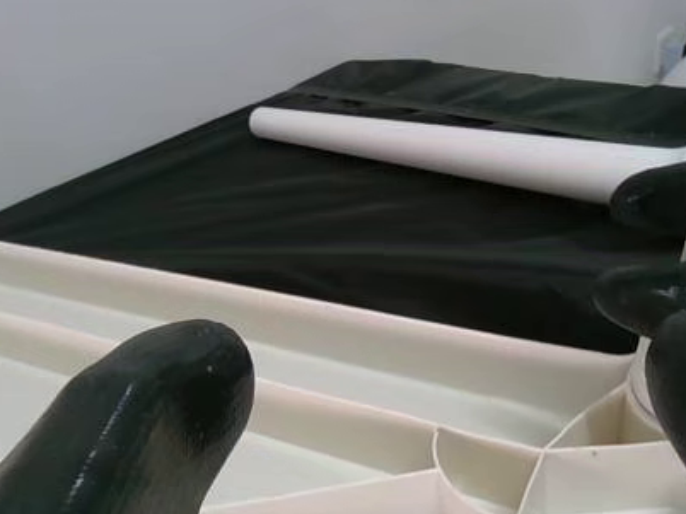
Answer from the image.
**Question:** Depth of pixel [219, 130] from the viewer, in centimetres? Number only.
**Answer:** 61

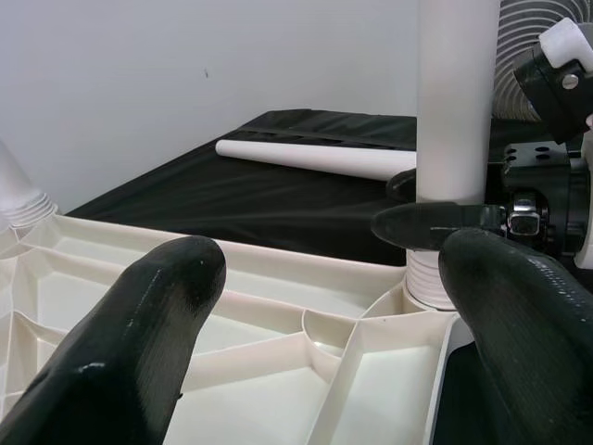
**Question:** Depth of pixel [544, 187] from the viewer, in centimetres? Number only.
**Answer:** 18

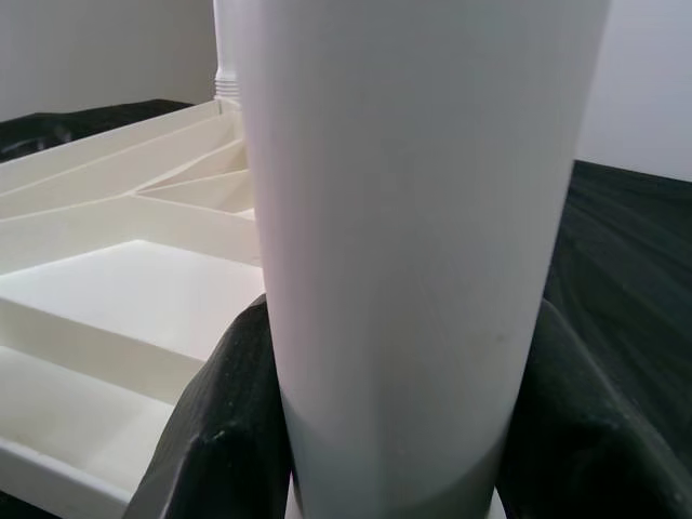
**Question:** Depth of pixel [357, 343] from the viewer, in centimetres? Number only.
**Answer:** 5

